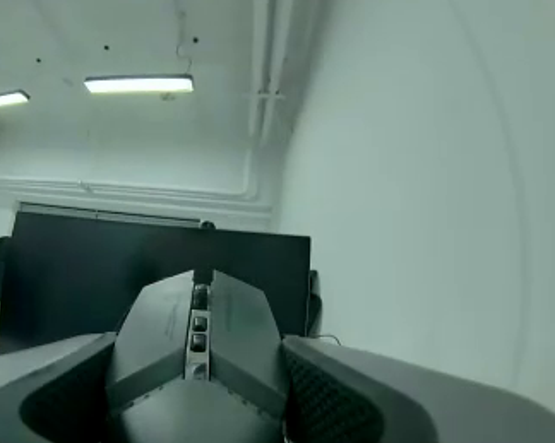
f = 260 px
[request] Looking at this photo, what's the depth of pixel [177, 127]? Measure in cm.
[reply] 345.4 cm
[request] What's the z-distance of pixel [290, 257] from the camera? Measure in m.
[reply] 0.445 m
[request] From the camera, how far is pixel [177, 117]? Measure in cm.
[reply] 346.3 cm
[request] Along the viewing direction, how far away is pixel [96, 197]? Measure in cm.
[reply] 317.2 cm
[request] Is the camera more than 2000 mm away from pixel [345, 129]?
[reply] no
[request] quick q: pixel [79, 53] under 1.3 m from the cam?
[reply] no
